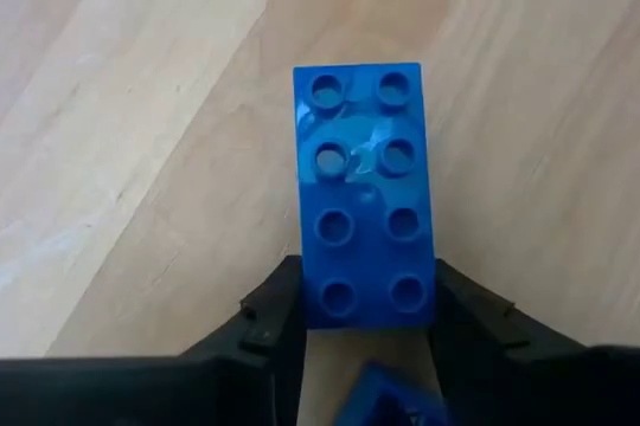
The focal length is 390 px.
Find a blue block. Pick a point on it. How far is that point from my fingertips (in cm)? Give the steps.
Where the fingertips would meet: at (361, 283), depth ≈ 11.0 cm
Blue block: at (368, 259), depth ≈ 8.6 cm
Ahead = object depth - fingertip depth = 8.6 - 11.0 = -2.4 cm
Right of the fingertips ≈ -0.1 cm
Down from the fingertips ≈ -0.9 cm
Straight-line distance = √(ahead² + right² + down²) = √((-2.4)² + (-0.1)² + (-0.9)²) = 2.6 cm
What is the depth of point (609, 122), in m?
0.09
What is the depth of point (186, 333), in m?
0.09
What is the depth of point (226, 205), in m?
0.09
